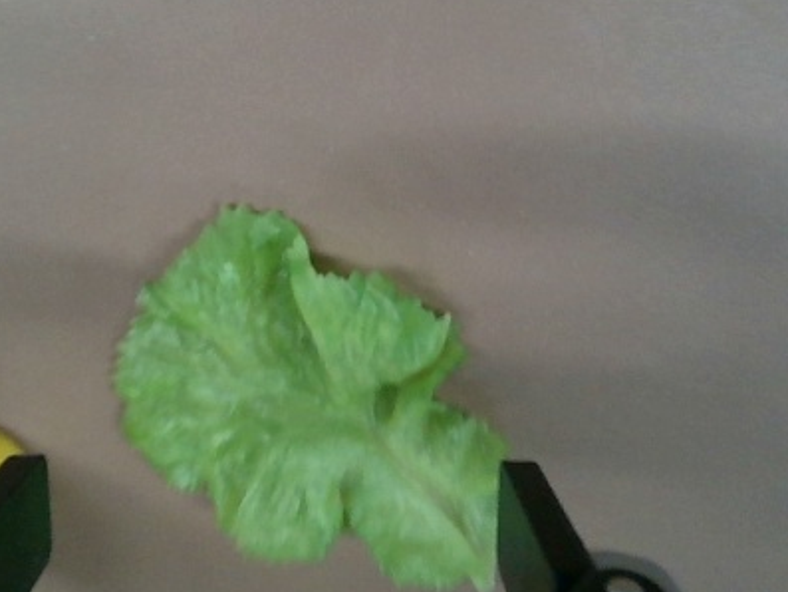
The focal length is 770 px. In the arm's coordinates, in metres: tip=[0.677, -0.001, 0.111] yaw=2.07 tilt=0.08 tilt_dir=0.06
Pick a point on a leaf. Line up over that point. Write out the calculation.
Leaf: at (274, 382)
Where the gripper would land: (305, 323)
Gap right in the picture: about -0.011 m
Gap up in the picture: about -0.025 m
Picture right, in the arm's axes = (cos(yaw), sin(yaw)) = (cos(2.07), sin(2.07)) = (-0.479, 0.878)
Picture up, in the arm's axes = (-sin(yaw), cos(yaw)) = (-0.878, -0.479)
Move = gap right * picture right + gap up * picture up = -0.011 * (-0.479, 0.878) + (-0.025) * (-0.878, -0.479) = (0.027, 0.002) m
New position = tip + move = (0.677, -0.001) + (0.027, 0.002) = (0.704, 0.001) m
Length of the move = sqrt(0.027^2 + 0.002^2) = 0.027 m
Lined up to begin with (within 0.02 m)? 0.027 >= 0.02, so no
